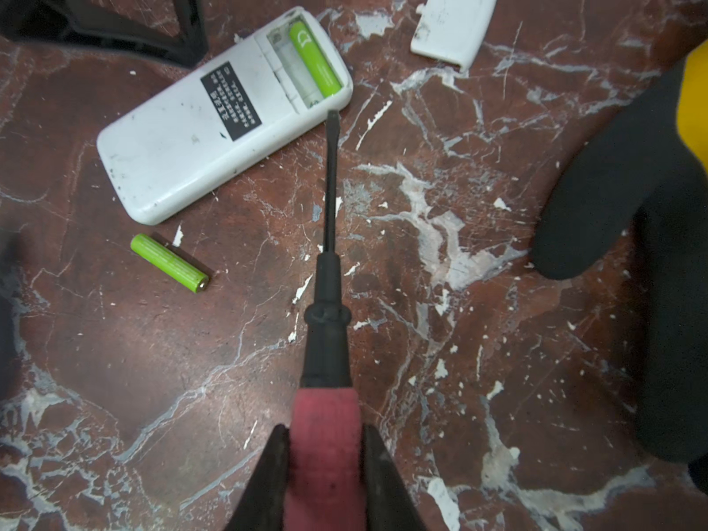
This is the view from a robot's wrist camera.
camera-nearest of point (151,48) and point (153,205) = point (151,48)
depth at point (389,398) (mm) = 156
depth reading for point (634,436) (mm) = 163
range point (258,151) to point (389,398) (mm) = 137
